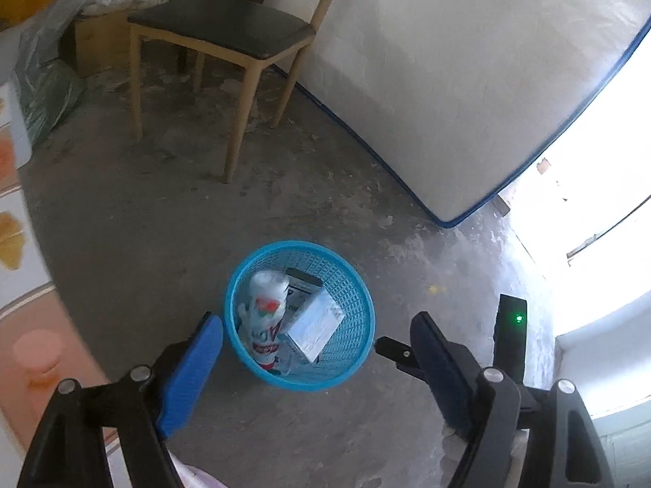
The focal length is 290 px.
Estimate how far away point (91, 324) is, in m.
0.461
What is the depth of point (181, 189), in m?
0.699
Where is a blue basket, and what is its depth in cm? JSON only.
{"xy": [344, 353], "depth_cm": 47.9}
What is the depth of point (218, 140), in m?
0.824
